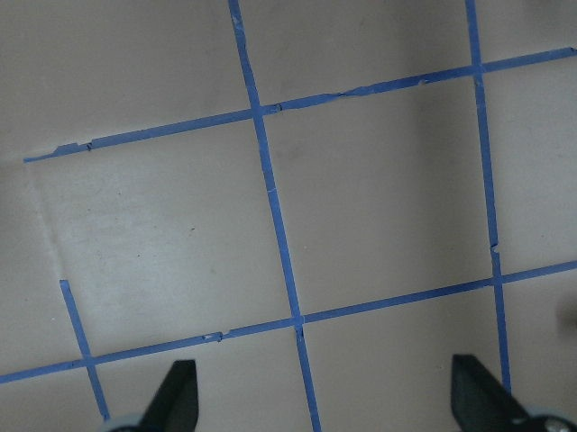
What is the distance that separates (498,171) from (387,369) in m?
0.264

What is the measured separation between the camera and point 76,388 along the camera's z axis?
19.41 inches

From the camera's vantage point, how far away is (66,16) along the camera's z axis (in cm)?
41.2

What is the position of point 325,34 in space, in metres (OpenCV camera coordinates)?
(0.035, -0.185, 0.426)

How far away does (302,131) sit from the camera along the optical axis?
0.445 meters

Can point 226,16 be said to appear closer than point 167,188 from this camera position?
Yes

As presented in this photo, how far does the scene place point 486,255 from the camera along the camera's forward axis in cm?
48.2

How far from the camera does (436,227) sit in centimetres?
47.3

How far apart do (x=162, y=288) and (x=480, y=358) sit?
0.388 meters

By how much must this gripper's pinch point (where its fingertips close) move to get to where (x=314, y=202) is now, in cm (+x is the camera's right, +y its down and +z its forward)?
(1.4, -7.2, 30.1)

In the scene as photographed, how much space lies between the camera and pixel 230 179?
1.482 ft

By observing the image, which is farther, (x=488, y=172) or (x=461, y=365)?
(x=488, y=172)

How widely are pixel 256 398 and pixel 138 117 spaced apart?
1.151 feet

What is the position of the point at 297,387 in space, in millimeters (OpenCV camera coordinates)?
(9, 207, 506)

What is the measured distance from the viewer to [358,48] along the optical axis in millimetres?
430

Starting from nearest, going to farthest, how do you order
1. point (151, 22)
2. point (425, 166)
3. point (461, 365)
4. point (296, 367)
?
point (461, 365), point (151, 22), point (425, 166), point (296, 367)

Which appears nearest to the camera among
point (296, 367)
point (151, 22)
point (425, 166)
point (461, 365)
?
point (461, 365)

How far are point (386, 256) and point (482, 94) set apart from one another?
0.661 feet

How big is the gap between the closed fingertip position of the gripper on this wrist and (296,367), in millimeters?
362

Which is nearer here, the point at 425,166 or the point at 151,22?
the point at 151,22

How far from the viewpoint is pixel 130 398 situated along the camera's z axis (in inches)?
19.64

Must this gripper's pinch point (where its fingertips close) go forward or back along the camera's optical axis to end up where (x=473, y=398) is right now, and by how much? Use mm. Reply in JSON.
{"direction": "back", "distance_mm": 33}

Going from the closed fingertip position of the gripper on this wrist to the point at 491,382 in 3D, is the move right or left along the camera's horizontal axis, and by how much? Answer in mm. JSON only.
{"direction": "right", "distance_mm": 48}

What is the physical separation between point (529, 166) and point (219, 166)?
0.341 m

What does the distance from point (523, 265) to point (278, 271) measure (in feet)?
0.935

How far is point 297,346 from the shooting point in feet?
1.624

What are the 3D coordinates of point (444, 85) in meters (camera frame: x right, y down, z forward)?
(0.162, -0.138, 0.441)
